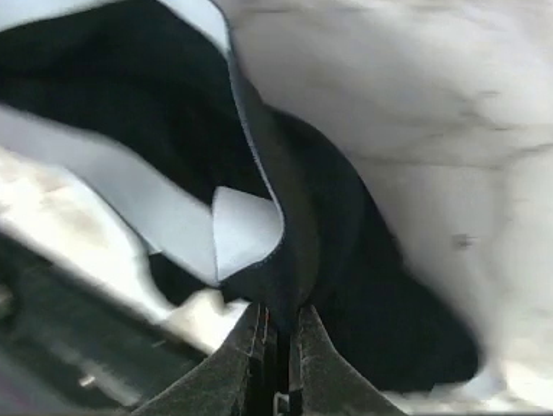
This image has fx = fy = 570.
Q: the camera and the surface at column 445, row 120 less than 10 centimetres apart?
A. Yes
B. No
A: B
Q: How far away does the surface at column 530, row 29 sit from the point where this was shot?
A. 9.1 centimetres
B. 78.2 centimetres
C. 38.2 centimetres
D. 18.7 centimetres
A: D
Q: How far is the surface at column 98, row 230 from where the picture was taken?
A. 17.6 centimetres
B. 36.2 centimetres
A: B
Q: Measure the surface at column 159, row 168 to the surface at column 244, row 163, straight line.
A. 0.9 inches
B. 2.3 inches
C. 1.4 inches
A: C
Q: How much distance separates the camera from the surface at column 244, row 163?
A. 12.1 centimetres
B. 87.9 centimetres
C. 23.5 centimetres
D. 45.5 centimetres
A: C
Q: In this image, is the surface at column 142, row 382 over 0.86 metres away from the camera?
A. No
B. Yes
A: A
